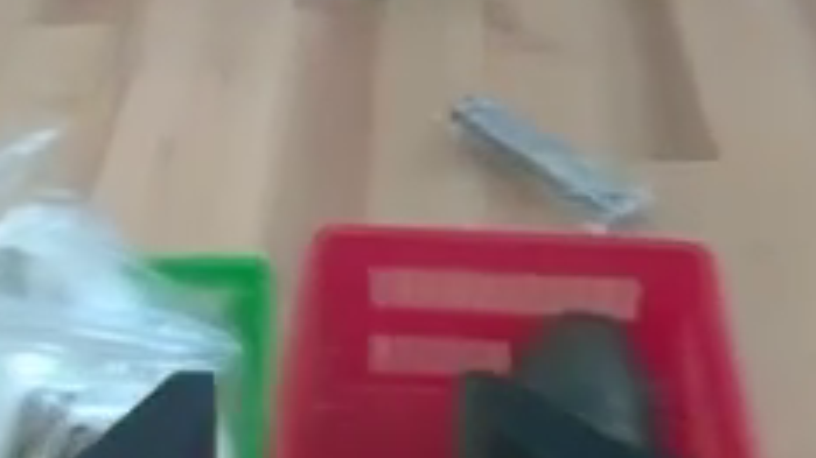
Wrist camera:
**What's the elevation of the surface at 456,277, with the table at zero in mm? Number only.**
44

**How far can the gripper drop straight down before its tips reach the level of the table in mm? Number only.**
199

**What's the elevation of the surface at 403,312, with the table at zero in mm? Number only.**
31

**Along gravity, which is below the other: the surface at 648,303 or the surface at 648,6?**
surface at 648,6

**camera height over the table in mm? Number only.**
286

